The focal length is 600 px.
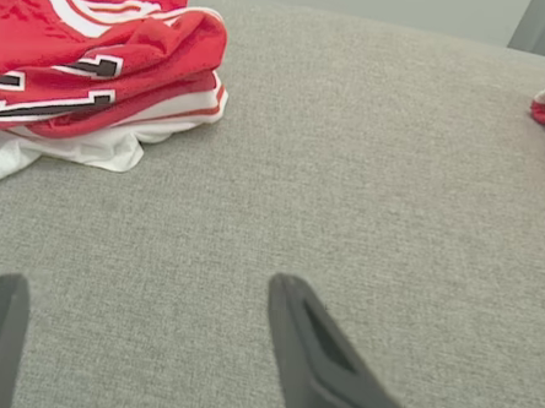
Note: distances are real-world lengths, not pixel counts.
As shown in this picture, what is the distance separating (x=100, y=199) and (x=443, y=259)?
153 millimetres

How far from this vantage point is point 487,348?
0.833 ft

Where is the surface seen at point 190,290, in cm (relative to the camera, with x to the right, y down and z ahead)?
(-3.2, 3.4, 23.6)

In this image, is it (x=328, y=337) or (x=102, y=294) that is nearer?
(x=328, y=337)

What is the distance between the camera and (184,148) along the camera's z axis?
301mm

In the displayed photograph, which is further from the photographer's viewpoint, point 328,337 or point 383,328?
point 383,328

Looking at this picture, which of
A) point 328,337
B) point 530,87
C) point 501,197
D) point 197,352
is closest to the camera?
point 328,337

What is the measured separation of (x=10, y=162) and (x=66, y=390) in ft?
0.370

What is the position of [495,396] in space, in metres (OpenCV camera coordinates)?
(0.081, 0.072, 0.239)

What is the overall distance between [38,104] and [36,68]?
0.057 ft

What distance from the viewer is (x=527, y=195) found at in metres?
0.339

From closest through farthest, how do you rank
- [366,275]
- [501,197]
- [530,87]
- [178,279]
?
[178,279]
[366,275]
[501,197]
[530,87]

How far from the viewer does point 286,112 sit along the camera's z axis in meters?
0.350

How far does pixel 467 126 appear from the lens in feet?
1.259

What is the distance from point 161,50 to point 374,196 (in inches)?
4.82

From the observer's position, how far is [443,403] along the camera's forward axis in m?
0.230

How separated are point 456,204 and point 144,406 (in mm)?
188

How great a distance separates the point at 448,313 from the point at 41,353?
16.3 centimetres

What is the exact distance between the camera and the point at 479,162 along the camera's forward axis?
354 mm

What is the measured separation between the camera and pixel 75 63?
25.3 centimetres

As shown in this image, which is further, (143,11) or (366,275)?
(143,11)

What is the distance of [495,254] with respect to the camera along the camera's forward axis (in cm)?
29.5

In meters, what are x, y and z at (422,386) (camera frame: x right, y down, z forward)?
(0.054, 0.068, 0.233)
